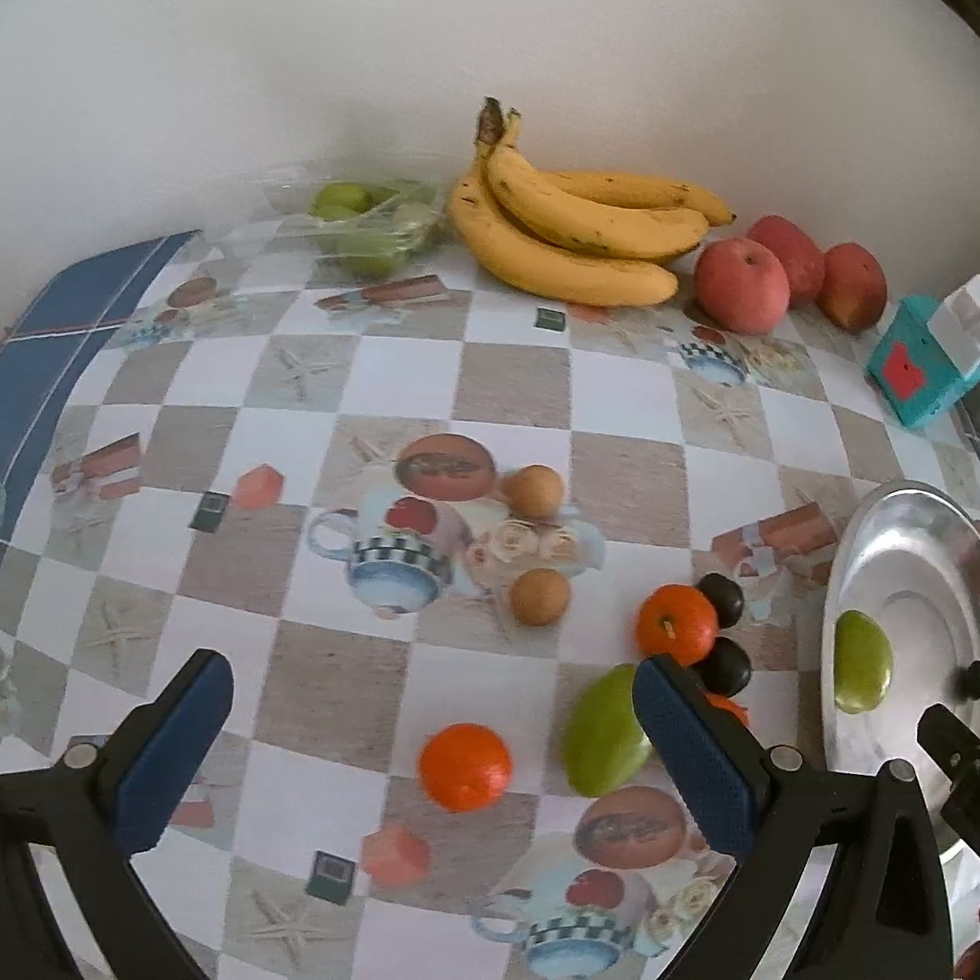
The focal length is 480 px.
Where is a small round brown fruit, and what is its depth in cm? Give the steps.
Position in the image: (540, 591)
Edge pixels: (509, 597), (570, 597)
Size in the image = 570 - 509 = 61 px
Physical size ~ 2.6 cm
Distance = focal length * physical size / size in the image = 480 * 2.6 / 61 = 20.5 cm
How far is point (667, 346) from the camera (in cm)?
27.4
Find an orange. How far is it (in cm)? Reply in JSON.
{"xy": [466, 761], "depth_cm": 16.0}
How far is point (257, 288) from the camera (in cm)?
34.2
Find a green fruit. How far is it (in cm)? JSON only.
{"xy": [606, 743], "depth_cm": 15.7}
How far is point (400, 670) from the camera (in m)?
0.207
